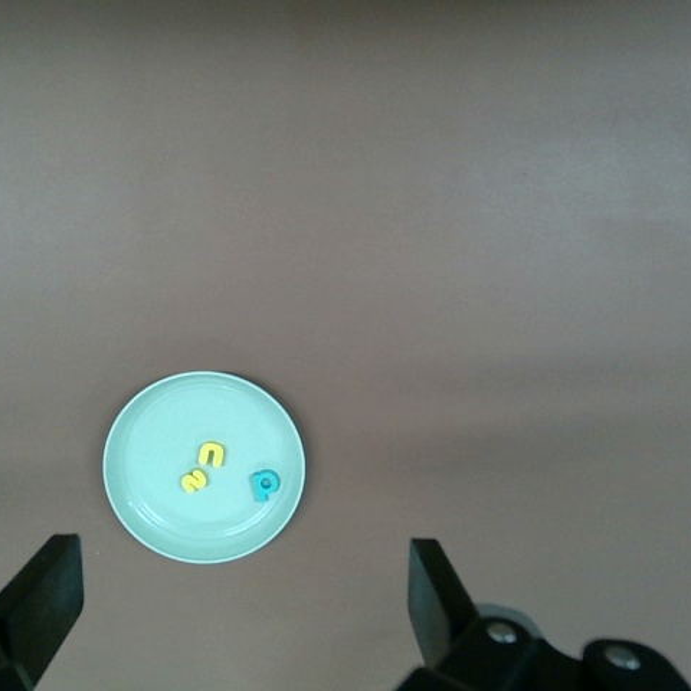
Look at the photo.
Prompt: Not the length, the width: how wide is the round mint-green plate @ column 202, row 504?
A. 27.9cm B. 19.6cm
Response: B

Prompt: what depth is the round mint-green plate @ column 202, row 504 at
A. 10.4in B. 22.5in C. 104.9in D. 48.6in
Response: B

